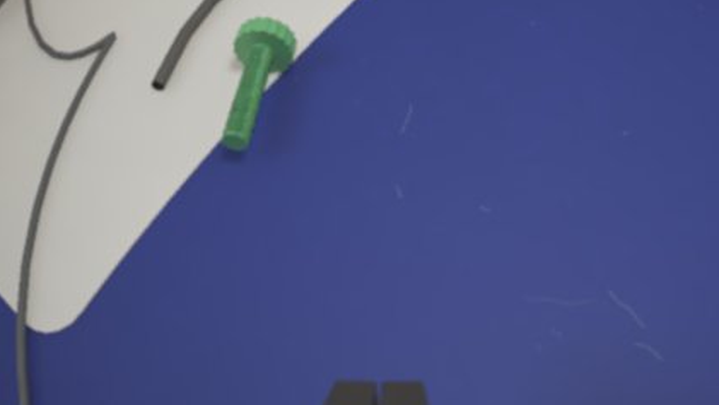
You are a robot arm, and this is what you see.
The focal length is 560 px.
depth from camera for the bolt at (262, 52)
(in m) Just the number. 0.199
I want to know how far the surface at (656, 296) is from the camera. (in m) Just the number. 0.158
What distance separates the bolt at (262, 52) from the surface at (656, 296) (m)? Just the number. 0.162
Is the surface at (325, 40) located more distant from the camera compared to the surface at (308, 284)? True or false? True
Depth to the surface at (593, 221), please. (in m) Just the number. 0.173
Between the surface at (475, 99) and the surface at (289, 380), which is further from where the shot was taken? surface at (475, 99)
depth of the surface at (221, 269)
(in m) Just the number. 0.175
